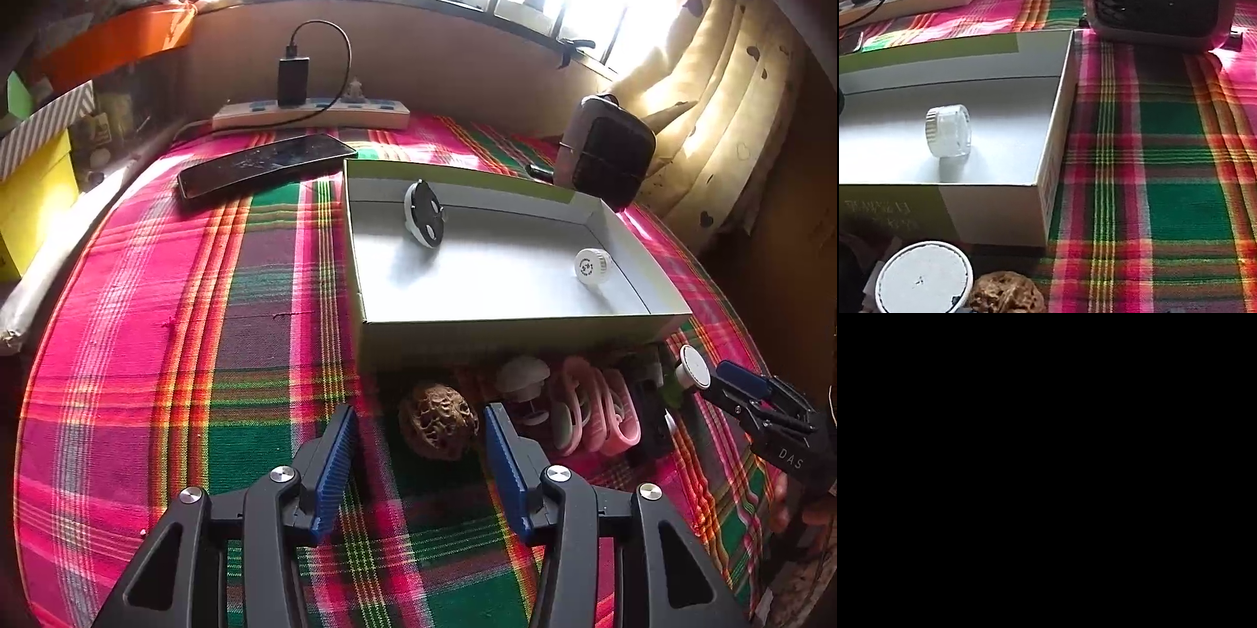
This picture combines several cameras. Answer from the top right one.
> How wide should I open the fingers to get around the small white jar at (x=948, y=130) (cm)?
2.4 cm
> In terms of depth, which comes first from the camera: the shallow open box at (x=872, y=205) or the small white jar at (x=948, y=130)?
the shallow open box
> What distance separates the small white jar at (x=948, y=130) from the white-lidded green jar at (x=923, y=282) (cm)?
9.6 cm
